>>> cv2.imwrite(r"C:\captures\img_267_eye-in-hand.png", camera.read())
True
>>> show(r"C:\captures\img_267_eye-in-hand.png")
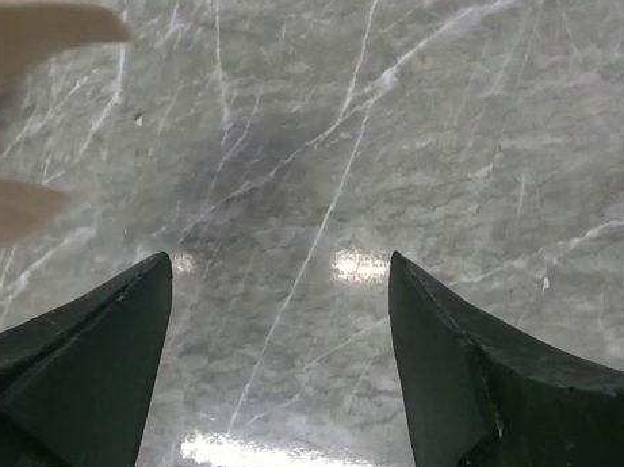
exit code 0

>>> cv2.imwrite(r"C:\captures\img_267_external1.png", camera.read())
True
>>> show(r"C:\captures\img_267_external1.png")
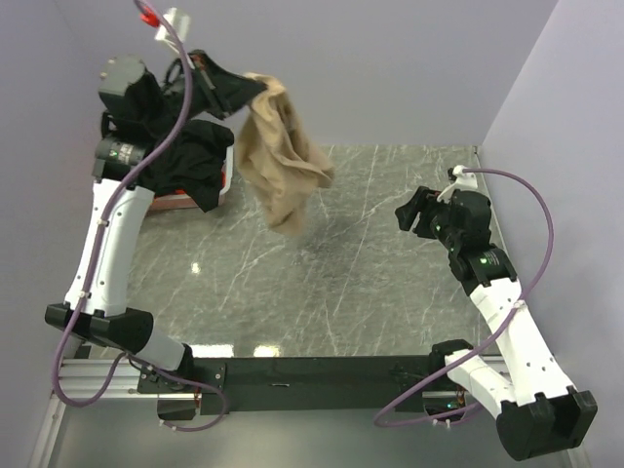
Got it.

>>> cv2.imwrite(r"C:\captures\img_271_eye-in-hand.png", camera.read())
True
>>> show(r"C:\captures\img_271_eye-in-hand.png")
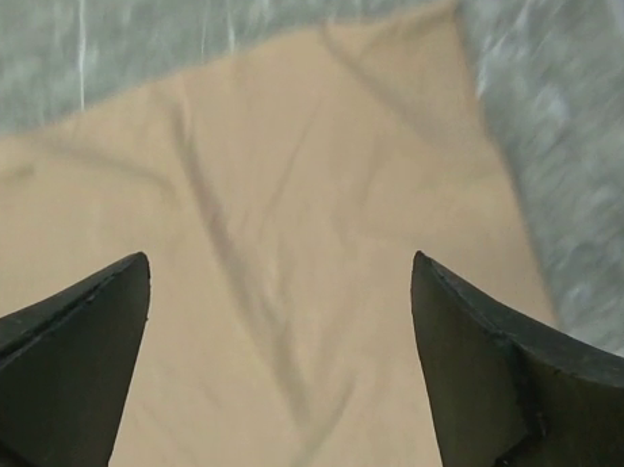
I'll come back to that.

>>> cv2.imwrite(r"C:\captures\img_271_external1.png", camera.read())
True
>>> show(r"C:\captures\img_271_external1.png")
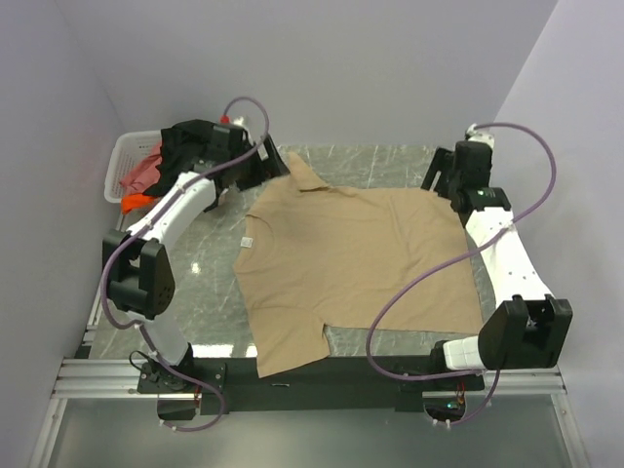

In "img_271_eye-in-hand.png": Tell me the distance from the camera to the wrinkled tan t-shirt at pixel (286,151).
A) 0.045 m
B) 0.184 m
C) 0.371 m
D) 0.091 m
C
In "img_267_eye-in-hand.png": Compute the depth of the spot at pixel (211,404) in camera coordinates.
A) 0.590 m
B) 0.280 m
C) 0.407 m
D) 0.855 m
C
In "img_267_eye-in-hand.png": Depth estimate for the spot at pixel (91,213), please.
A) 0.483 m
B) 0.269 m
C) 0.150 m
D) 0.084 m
A
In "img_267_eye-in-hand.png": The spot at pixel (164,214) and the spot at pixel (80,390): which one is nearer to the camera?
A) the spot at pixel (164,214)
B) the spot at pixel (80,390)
B
